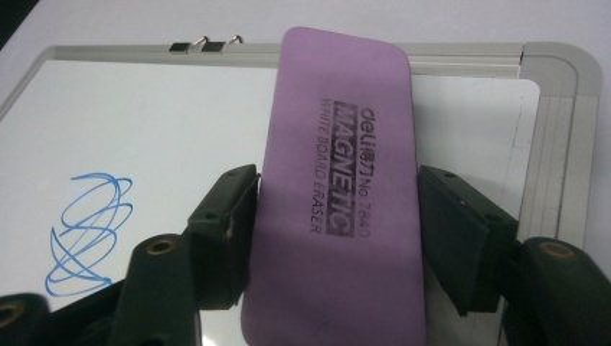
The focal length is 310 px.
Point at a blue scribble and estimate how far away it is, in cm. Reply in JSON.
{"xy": [84, 242], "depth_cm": 18.6}
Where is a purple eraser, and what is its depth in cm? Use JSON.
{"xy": [333, 293], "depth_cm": 8.1}
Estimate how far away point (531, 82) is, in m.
0.12
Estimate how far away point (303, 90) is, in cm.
10.6
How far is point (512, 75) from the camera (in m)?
0.13
